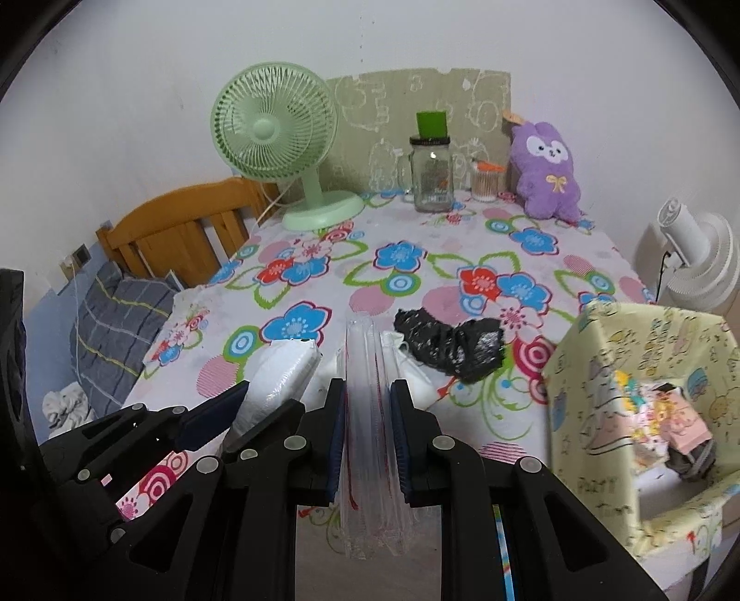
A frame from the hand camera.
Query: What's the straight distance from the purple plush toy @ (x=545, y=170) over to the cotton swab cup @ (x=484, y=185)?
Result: 0.132 metres
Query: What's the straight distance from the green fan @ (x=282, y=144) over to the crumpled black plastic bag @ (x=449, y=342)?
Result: 0.370 metres
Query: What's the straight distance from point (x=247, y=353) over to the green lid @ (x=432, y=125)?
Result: 0.441 metres
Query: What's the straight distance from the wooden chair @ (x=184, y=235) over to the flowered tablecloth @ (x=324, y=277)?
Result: 0.672 metres
